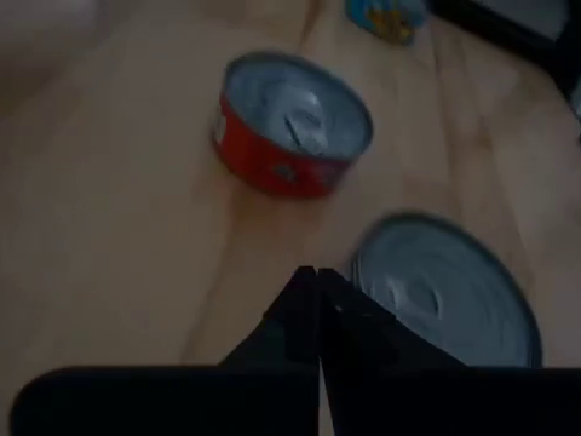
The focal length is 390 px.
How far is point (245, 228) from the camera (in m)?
0.18
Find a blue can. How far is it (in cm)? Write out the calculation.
Location: (390, 18)
Edge pixels: (355, 22), (424, 22)
Size in pixels = 424 - 355 = 69 px
True size ≈ 7.0 cm
Distance = focal length · true size / size in pixels = 390 · 7.0 / 69 = 39.6 cm
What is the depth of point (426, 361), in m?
0.06
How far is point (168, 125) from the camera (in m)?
0.21
